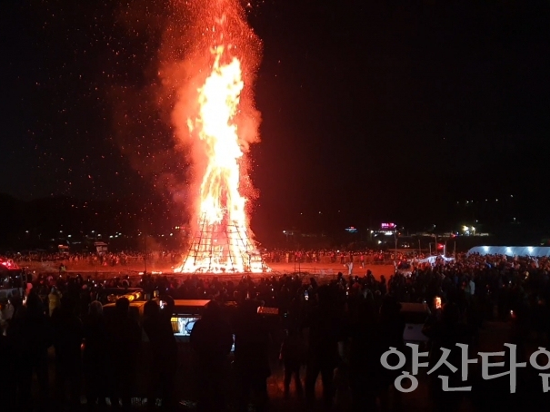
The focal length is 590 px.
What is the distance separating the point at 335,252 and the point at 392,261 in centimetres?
717

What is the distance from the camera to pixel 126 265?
125ft

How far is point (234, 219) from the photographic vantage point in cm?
3321

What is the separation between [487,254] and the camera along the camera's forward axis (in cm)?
3978

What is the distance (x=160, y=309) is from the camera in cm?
745

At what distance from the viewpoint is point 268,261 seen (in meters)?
43.4

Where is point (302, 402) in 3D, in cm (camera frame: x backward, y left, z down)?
(-796, -36, 264)

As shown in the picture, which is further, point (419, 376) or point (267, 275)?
point (267, 275)

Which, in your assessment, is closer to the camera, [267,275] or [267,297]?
[267,297]

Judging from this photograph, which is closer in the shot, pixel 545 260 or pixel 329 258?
pixel 545 260

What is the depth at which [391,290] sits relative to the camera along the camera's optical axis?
15.0 m

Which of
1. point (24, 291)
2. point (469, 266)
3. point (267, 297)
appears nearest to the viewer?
point (267, 297)

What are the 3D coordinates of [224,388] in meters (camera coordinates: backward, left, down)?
(-8.31, 0.72, 2.60)

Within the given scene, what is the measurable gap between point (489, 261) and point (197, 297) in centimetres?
1842

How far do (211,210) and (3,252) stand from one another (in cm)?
4225

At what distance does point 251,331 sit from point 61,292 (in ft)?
25.0

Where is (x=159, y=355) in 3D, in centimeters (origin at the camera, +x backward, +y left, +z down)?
(-726, 144, 187)

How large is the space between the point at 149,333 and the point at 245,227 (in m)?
26.8

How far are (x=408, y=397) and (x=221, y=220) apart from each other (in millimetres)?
24975

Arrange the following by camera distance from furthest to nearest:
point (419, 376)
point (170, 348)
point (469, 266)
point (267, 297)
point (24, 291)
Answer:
point (469, 266), point (24, 291), point (267, 297), point (419, 376), point (170, 348)

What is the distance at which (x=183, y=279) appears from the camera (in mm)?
22287

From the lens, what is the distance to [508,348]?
1021 cm

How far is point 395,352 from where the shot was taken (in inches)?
293
